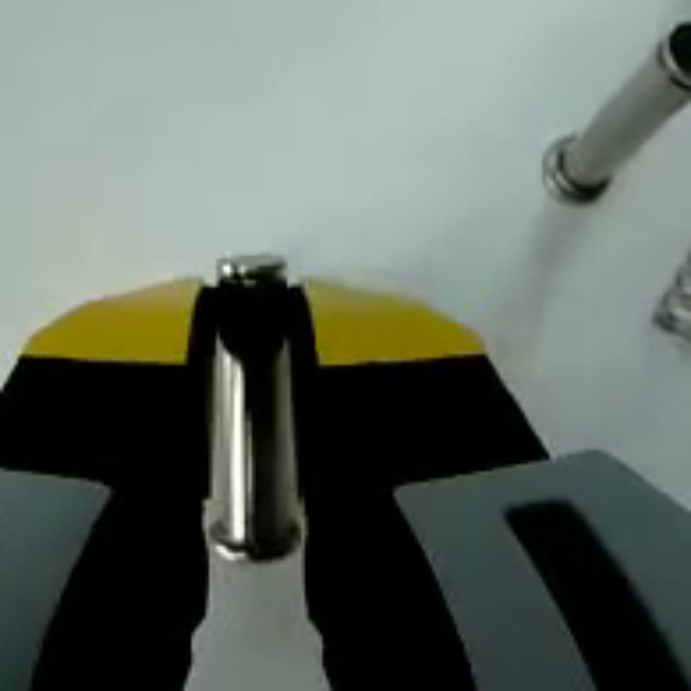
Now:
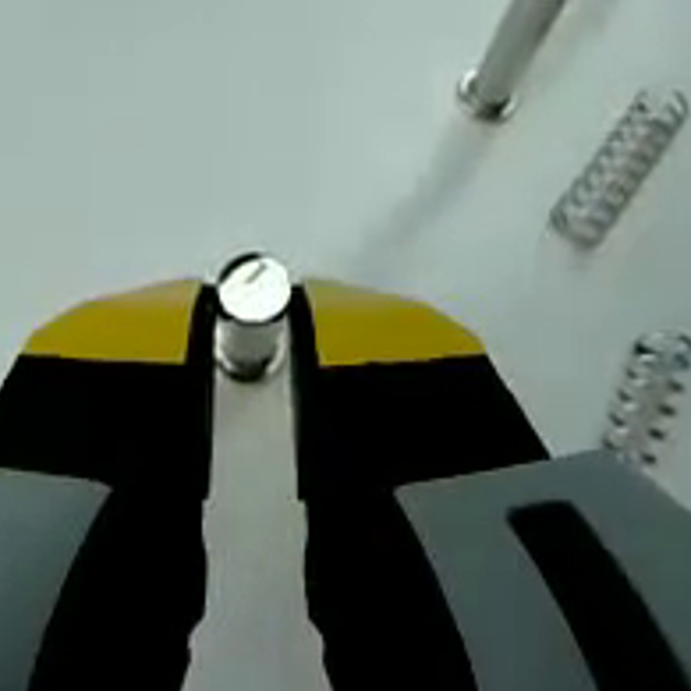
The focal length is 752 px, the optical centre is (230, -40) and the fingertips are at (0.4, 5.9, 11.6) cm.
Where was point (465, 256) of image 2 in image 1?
[554, 350]
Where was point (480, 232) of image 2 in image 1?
[575, 342]
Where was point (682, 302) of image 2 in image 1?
out of view
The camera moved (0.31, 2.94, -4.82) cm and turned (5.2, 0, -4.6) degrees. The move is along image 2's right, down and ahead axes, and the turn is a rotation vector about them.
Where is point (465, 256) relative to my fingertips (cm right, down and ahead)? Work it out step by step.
In image 1: (554, 350)
Lens distortion: too large to triangulate
Estimated depth ≈ 16.6 cm
Right of the camera ≈ 5.7 cm
Down from the camera ≈ 7.2 cm
Offset = (right, down, depth) - fingertips = (5.7, 7.2, 16.6) - (0.4, 5.9, 11.6) = (5.3, 1.3, 5.0) cm
Between the fingers? no
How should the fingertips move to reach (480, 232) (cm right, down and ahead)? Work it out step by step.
In image 1: (575, 342)
Lens distortion: too large to triangulate
Estimated depth ≈ 17.0 cm
Right of the camera ≈ 6.2 cm
Down from the camera ≈ 6.7 cm
Offset = (right, down, depth) - fingertips = (6.2, 6.7, 17.0) - (0.4, 5.9, 11.6) = (5.8, 0.8, 5.4) cm
Between the fingers? no
